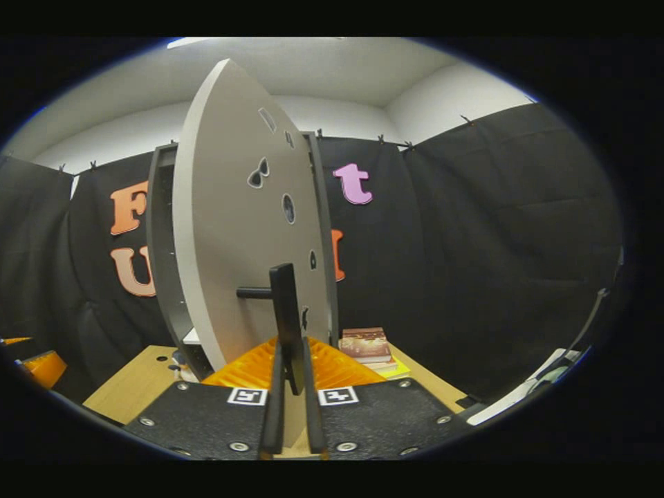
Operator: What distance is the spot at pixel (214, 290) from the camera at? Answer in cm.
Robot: Maybe 7.6 centimeters.
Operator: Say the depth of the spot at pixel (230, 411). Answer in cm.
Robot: Depth: 4.0 centimeters.
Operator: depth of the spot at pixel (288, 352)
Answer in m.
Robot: Its depth is about 0.098 meters.
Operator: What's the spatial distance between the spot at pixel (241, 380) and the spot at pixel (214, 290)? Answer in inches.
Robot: 1.7 inches
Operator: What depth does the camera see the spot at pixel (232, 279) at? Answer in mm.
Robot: I'd say 88 millimeters.
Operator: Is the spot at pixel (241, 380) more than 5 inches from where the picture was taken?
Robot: nope
